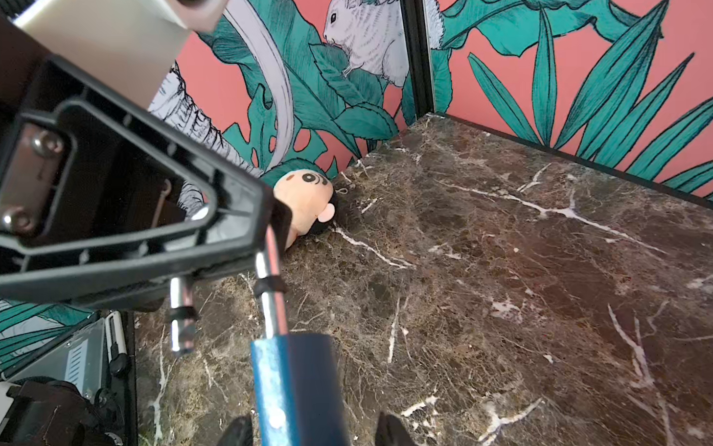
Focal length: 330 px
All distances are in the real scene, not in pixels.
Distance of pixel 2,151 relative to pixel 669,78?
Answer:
59 centimetres
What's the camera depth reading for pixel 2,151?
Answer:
8 centimetres
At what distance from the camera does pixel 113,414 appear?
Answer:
40 centimetres
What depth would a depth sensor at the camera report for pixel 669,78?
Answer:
44 centimetres
